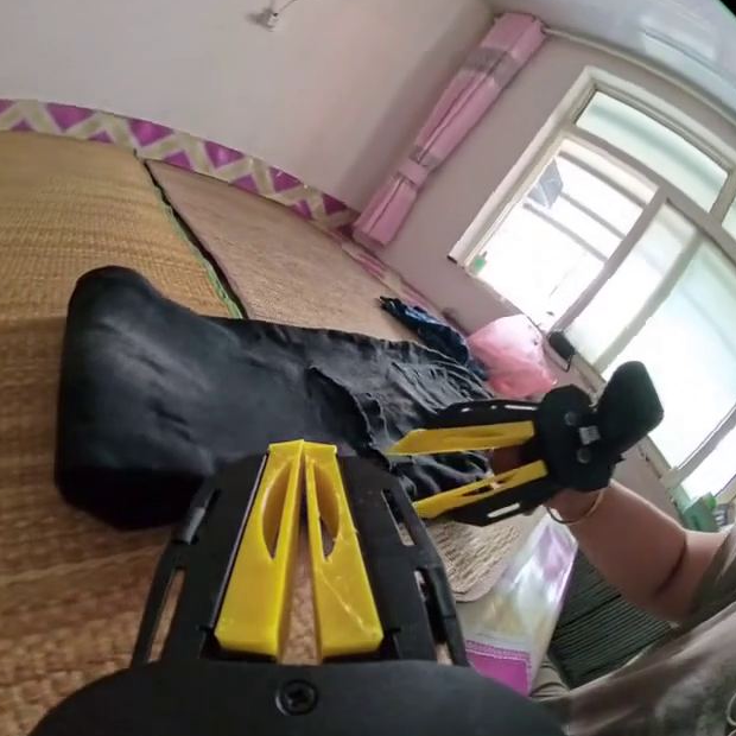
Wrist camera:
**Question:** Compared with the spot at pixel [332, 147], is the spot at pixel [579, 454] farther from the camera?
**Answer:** no

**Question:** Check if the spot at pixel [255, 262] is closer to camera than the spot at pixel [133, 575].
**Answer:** no

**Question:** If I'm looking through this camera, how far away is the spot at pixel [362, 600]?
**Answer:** 5.9 centimeters or so.

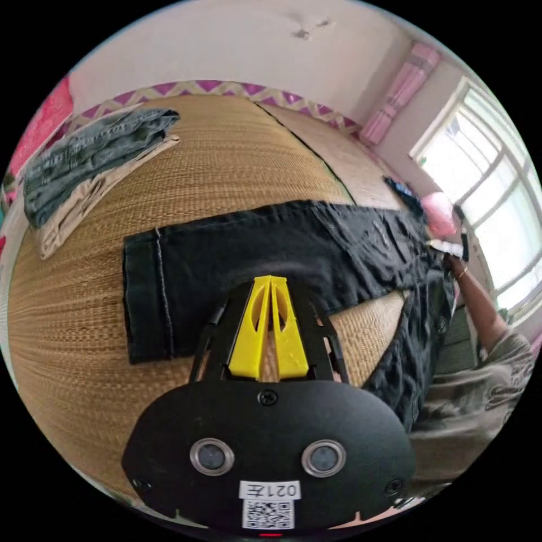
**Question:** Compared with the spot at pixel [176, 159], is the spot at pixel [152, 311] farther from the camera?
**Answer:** no

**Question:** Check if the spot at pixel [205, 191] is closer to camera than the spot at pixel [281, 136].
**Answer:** yes

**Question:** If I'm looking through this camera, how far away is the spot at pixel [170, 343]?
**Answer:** 13.3 centimeters or so.

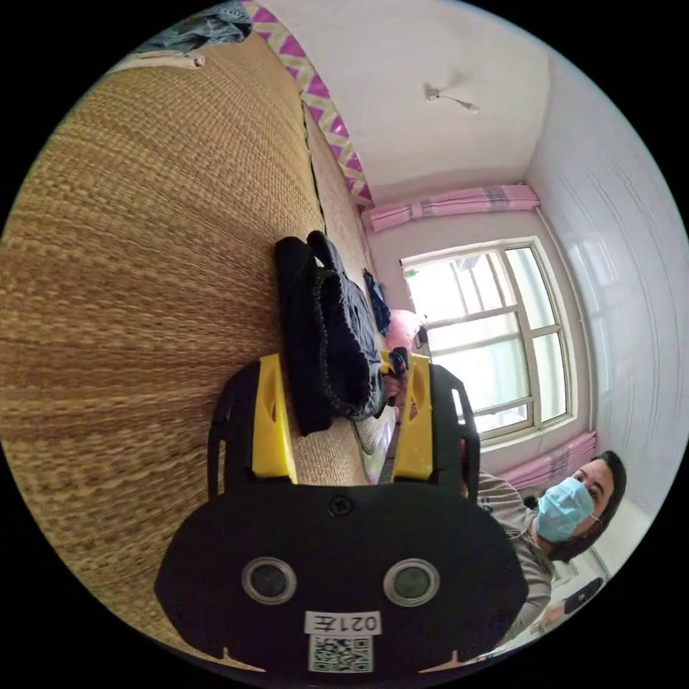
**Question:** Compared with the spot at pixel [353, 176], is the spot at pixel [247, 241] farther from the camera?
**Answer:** no

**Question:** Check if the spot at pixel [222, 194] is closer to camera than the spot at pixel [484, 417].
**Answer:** yes

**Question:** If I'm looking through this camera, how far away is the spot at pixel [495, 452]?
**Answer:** 163.8 centimeters or so.

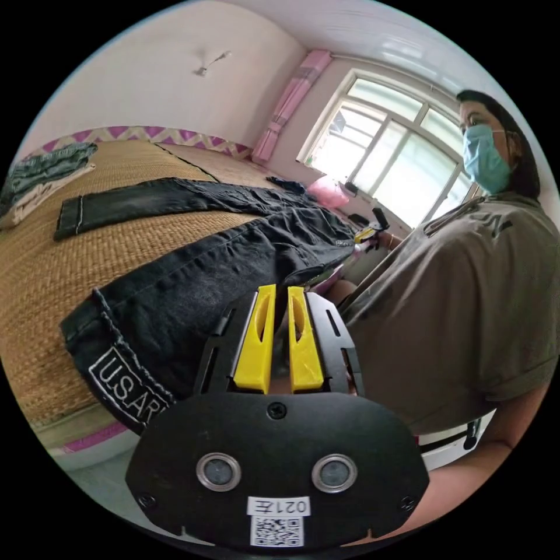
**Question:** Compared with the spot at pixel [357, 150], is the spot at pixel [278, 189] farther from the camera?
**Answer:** no

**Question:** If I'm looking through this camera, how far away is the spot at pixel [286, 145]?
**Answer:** 175.2 centimeters or so.

